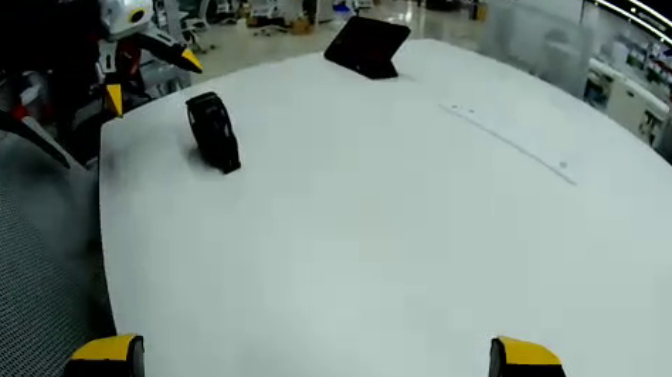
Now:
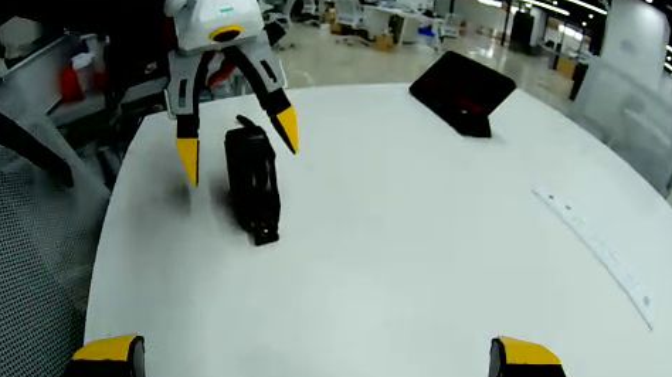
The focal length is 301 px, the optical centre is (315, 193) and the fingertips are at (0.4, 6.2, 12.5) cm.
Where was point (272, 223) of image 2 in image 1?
[234, 156]
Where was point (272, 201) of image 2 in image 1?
[232, 143]
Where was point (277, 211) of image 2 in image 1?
[236, 148]
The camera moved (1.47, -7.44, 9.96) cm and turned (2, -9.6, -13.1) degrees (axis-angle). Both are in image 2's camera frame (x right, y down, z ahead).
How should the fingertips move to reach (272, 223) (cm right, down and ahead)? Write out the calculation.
In image 1: (234, 156)
Lens distortion: small
Without the rotation = (234, 156) rotated by (-2, 9.6, 13.1) degrees = (295, 156)
Parallax in y = 156 - 223 = -67 px
Pixels from centre = 156 - 193 = -37 px
Depth = (focal length · move down - pixels from centre · move ahead) / parallax = (301 · (-7.44) - (-37) · 9.96) / (-67) = (-2239.44 - (-368.52)) / (-67) = -1870.92 / (-67) = 27.9 cm
Right of the camera = (x - centre x) · depth / focal length = (272 - 315) · 27.9 / 301 = -4.0 cm
Down from the camera = (y - centre y) · depth / focal length = (223 - 193) · 27.9 / 301 = 2.8 cm
From the fingertips = (right, down, depth) - fingertips = (-4.0, 2.8, 27.9) - (0.4, 6.2, 12.5) = (-4.4, -3.4, 15.4) cm
Would closing now pinch that exact spot? no
